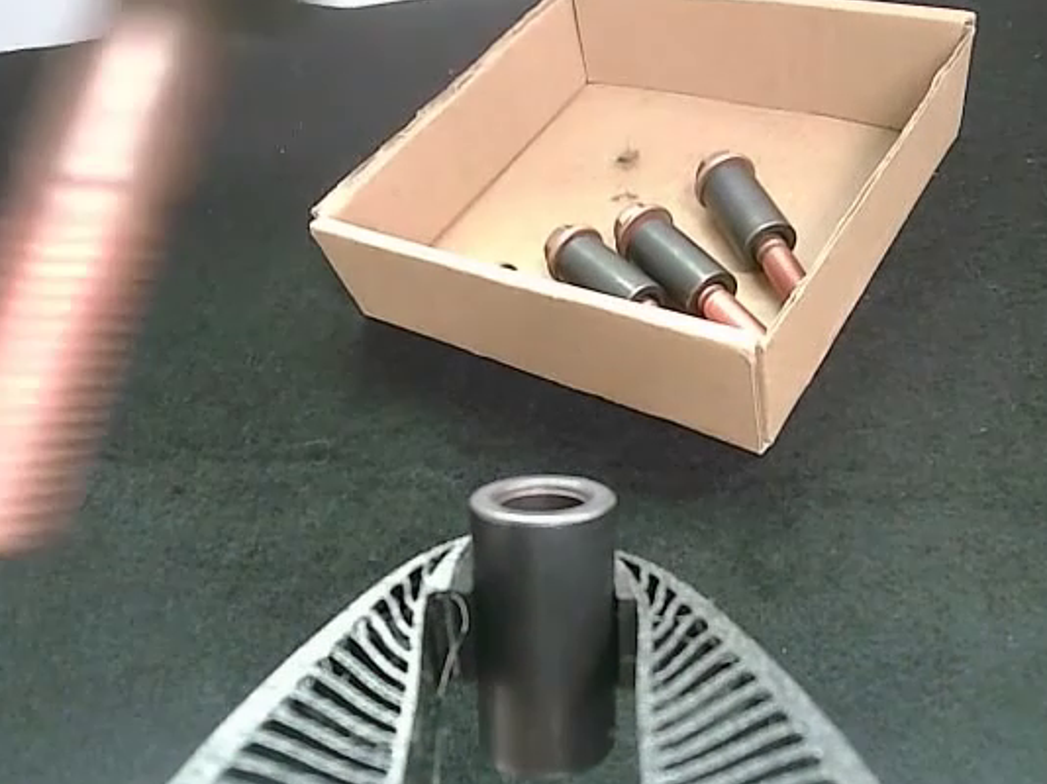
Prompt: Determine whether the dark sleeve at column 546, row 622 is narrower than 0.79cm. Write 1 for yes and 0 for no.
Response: 0

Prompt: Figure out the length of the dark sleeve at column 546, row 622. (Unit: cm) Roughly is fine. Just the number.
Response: 4

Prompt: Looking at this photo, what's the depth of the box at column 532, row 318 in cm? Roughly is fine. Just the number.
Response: 24

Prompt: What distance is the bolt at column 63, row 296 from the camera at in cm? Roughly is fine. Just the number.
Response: 36

